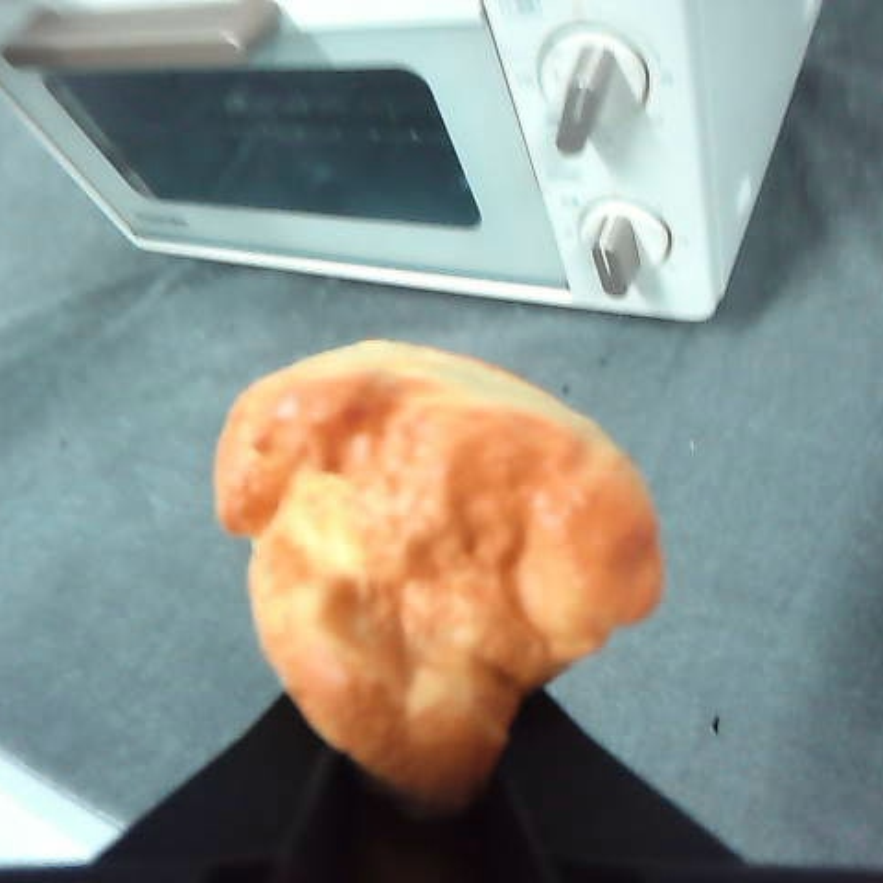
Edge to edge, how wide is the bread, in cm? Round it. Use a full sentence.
The true width of the bread is 4 centimeters.
